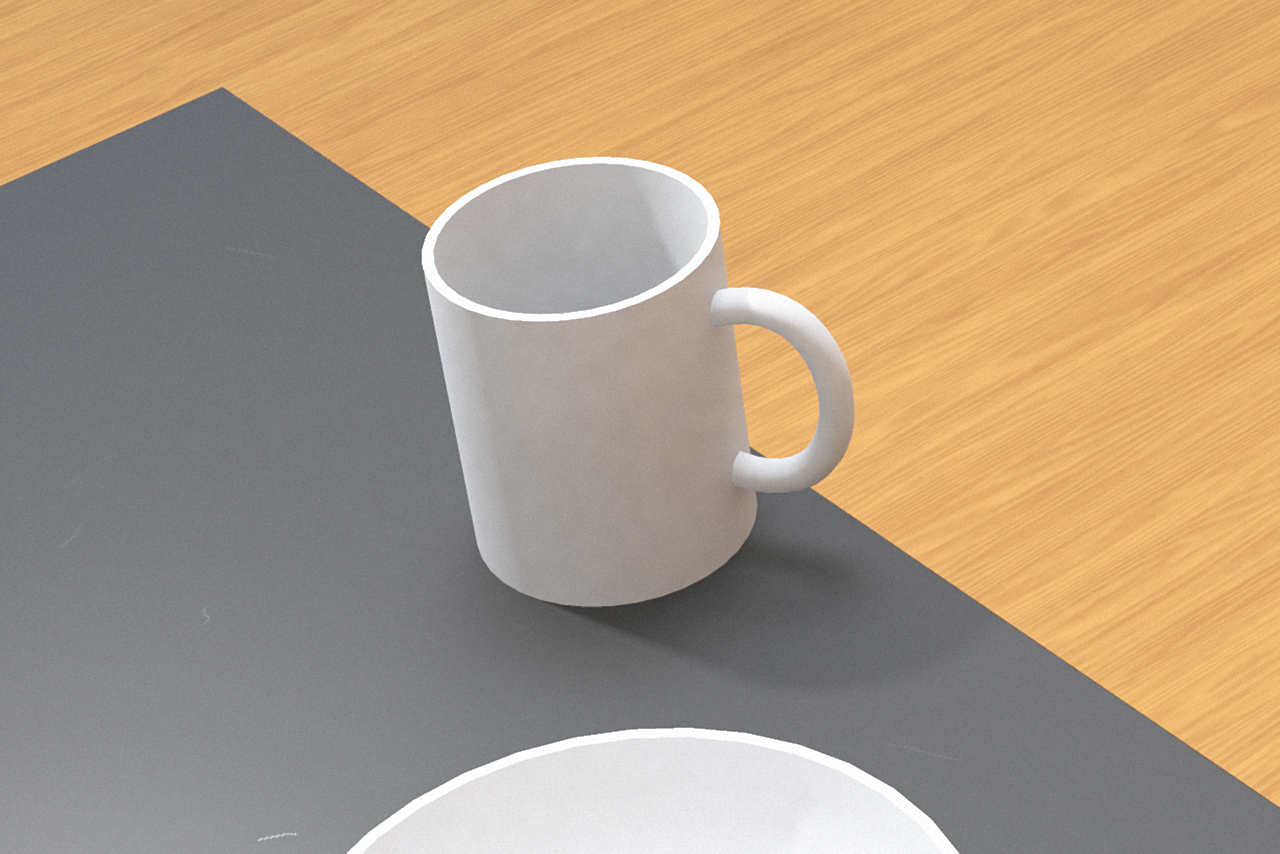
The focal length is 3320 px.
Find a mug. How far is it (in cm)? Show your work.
Location: (614, 392)
Edges: (604, 157), (688, 585)
Apparent span = √((688 - 604)² + (585 - 157)²) = 436 px
Real span ≈ 12.4 cm
Depth = focal length × real span / apparent span = 3320 × 12.4 / 436 = 94.4 cm
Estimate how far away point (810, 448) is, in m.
0.922
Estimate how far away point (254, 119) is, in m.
1.188
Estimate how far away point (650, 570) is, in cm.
93.0
